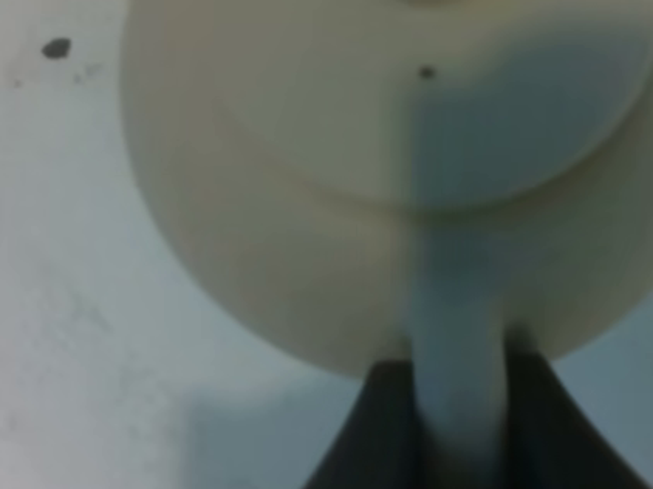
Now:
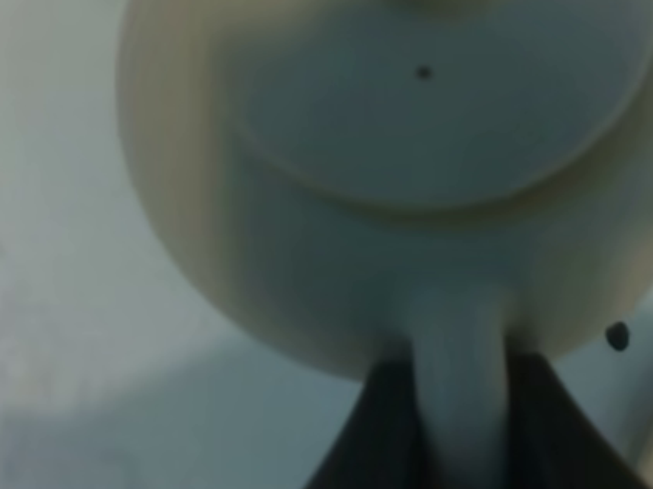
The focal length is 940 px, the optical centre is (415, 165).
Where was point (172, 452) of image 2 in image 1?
[284, 469]
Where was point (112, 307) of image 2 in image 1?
[207, 354]
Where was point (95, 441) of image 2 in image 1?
[216, 470]
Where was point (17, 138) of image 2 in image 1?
[103, 230]
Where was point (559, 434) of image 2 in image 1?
on the gripper
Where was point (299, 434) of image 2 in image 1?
hidden
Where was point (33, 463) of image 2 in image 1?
out of view
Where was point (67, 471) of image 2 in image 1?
out of view
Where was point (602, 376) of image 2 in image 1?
out of view
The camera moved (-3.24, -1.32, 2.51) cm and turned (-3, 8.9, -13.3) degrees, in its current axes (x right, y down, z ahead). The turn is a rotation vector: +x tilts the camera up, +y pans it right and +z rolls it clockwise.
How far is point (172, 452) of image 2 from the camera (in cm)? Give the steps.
Match in image 1: (284, 469)
Lens distortion: small
Without the rotation = (284, 469) rotated by (3, -8.9, 13.3) degrees = (71, 371)
Parallax in x = 71 - 172 = -101 px
Pixels from centre = 71 - 415 = -344 px
Depth = (focal length × move right - pixels from centre × move ahead) / parallax = (940 × (-3.24) - (-344) × 2.51) / (-101) = (-3045.6 - (-863.44)) / (-101) = -2182.16 / (-101) = 21.6 cm
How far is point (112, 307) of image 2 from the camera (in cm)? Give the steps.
Match in image 1: (207, 354)
Lens distortion: small
Without the rotation = (207, 354) rotated by (3, -8.9, 13.3) degrees = (16, 240)
Parallax in x = 16 - 112 = -96 px
Pixels from centre = 16 - 415 = -399 px
Depth = (focal length × move right - pixels from centre × move ahead) / parallax = (940 × (-3.24) - (-399) × 2.51) / (-96) = (-3045.6 - (-1001.49)) / (-96) = -2044.11 / (-96) = 21.3 cm
